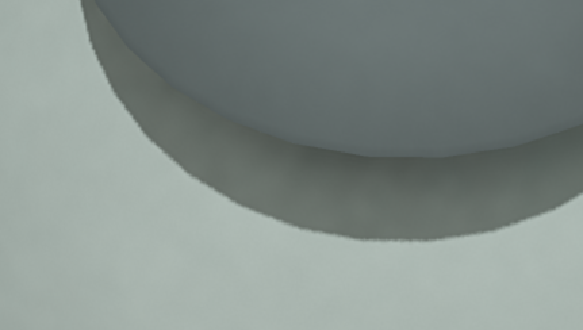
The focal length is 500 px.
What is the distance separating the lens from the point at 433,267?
0.16 metres

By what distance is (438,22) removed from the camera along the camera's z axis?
0.14 meters

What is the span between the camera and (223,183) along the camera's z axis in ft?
0.56

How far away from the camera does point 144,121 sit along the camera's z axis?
0.570ft

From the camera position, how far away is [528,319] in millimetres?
151
